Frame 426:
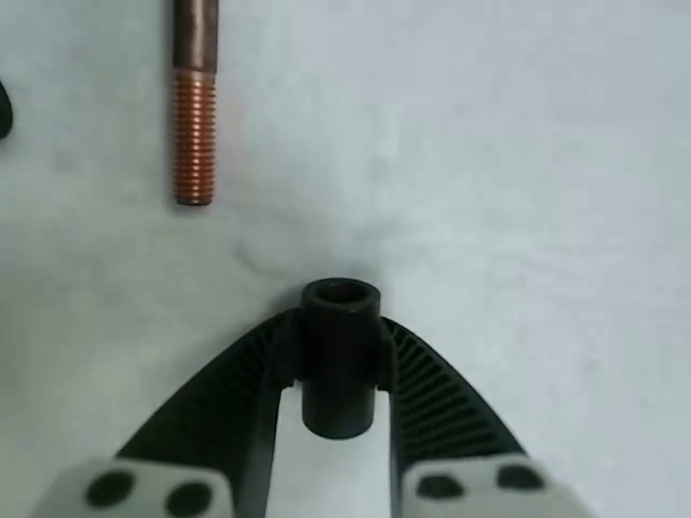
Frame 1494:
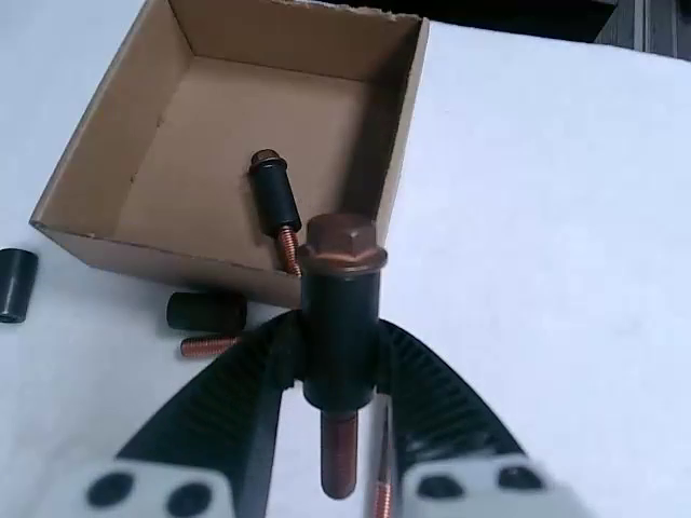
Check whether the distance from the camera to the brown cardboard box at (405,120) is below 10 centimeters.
No
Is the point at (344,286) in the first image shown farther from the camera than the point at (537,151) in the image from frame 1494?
No
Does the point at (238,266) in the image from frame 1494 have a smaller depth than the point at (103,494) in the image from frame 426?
No
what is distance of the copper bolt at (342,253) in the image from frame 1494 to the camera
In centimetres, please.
~11.6 centimeters
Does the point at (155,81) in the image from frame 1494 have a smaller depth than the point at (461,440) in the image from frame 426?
No
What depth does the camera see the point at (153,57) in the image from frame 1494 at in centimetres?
~28.8 centimeters
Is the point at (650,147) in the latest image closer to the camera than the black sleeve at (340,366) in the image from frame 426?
No
